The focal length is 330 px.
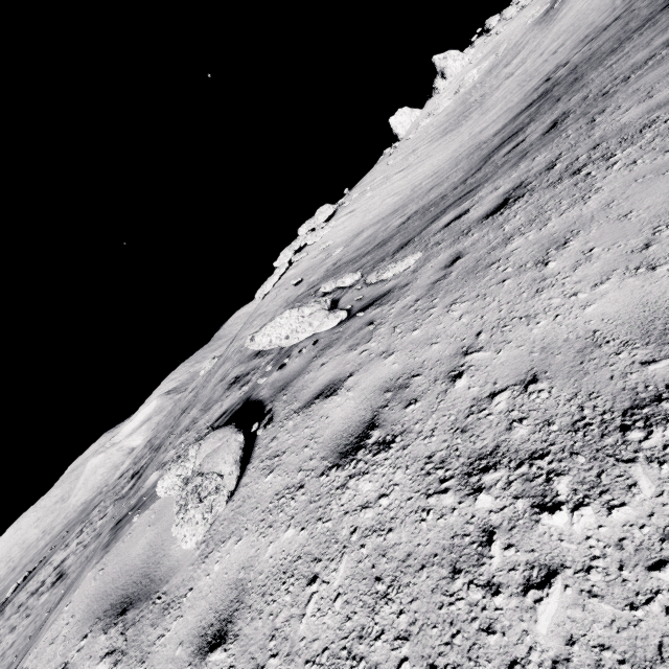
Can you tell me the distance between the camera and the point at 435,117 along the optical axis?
2728 cm

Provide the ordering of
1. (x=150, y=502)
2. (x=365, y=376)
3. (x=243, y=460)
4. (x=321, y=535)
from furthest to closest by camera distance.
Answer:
(x=150, y=502) > (x=243, y=460) > (x=365, y=376) > (x=321, y=535)

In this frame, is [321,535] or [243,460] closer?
[321,535]

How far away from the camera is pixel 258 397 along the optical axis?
4828 mm

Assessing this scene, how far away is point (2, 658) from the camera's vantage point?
1098 centimetres

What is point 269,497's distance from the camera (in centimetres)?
265

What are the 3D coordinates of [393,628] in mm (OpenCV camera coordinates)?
(244, 1216, 1383)

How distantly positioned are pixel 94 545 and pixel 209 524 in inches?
511

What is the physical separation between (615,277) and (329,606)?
2.55 meters

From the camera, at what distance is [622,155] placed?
3.54 metres

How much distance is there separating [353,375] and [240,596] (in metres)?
1.95

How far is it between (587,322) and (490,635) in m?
1.70

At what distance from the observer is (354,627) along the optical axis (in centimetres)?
148

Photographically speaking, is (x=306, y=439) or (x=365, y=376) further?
(x=365, y=376)

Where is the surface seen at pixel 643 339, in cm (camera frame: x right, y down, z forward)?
(156, 2, 169)

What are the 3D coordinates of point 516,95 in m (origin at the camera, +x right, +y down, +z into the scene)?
(8.64, -11.32, 15.85)

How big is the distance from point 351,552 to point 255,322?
14014mm

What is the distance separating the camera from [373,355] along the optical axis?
347 centimetres

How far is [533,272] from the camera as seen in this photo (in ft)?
9.14

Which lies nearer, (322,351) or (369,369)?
(369,369)

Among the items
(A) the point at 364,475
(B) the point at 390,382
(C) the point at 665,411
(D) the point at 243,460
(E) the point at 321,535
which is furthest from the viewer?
(D) the point at 243,460

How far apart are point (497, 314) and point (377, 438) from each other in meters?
1.36

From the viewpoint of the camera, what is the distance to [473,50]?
1230 inches
